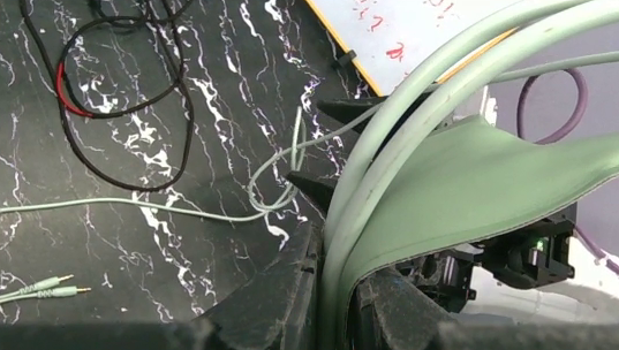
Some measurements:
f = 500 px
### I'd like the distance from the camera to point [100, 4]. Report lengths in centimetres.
The depth of point [100, 4] is 60.8 centimetres.

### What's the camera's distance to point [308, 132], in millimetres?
The z-distance from the camera to point [308, 132] is 742 millimetres.

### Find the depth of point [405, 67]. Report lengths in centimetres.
Point [405, 67] is at a depth of 79.6 centimetres.

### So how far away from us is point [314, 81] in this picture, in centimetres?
The range from the camera to point [314, 81] is 77.6 centimetres.

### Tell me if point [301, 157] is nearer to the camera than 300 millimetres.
no

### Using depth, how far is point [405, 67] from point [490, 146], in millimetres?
The distance of point [405, 67] from point [490, 146] is about 714 millimetres.

